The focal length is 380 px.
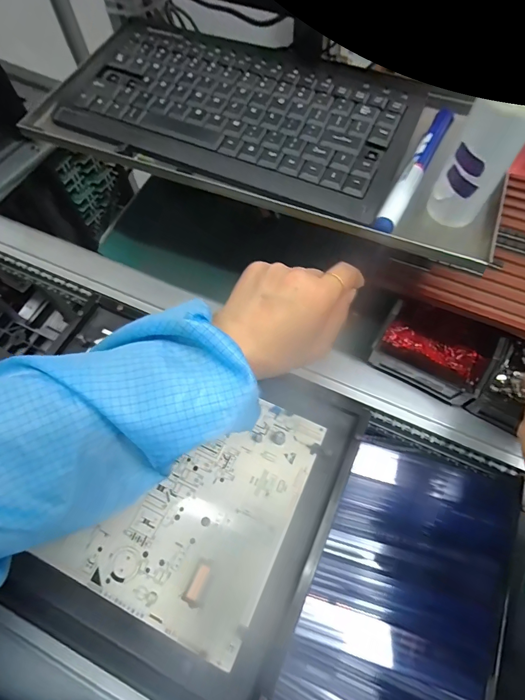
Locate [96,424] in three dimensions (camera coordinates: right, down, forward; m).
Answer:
(-0.104, 0.047, 0.240)

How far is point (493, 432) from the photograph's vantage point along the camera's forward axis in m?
0.376

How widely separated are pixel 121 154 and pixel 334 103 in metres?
0.187

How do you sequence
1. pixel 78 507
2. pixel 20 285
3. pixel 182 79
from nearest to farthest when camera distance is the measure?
pixel 78 507
pixel 182 79
pixel 20 285

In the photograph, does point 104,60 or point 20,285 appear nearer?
point 104,60

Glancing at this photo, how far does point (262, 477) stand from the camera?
1.177 feet

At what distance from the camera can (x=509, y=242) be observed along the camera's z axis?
1.164 ft

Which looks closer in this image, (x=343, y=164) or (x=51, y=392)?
(x=51, y=392)

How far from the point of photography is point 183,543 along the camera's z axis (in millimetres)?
335

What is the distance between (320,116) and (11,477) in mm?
349

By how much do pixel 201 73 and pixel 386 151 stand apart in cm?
18.6

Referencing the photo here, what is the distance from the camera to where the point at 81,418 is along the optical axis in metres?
0.236

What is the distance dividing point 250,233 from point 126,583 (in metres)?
0.414

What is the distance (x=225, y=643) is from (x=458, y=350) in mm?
342

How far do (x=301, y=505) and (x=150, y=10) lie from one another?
53.9 cm

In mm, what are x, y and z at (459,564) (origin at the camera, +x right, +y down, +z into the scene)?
(200, 217, 387)

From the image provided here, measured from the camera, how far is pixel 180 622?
0.310 meters

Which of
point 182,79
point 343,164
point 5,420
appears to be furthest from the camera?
point 182,79

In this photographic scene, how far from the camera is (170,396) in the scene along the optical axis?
9.14 inches

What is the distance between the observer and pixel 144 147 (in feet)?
1.071

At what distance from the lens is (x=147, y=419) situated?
8.94 inches

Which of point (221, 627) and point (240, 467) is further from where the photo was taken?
point (240, 467)

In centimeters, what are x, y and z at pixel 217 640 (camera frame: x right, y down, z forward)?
(-3.6, 22.9, 30.2)
